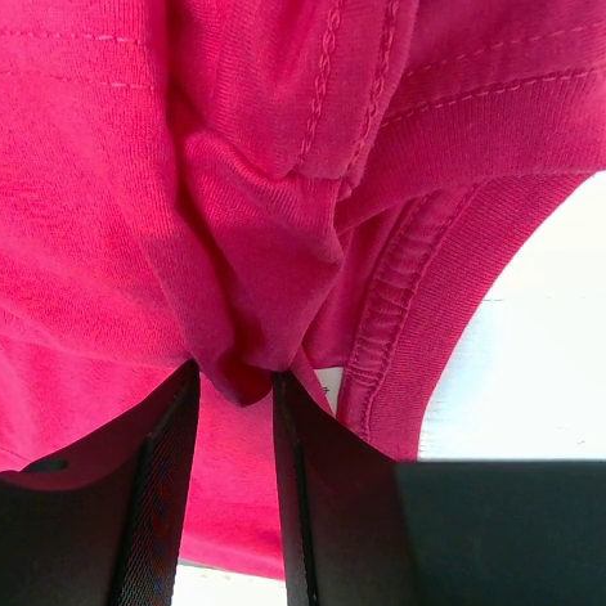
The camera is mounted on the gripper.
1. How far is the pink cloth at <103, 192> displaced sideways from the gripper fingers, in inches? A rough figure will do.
Probably 1 in left.
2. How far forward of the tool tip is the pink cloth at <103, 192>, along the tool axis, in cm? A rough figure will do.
Close to 1 cm.
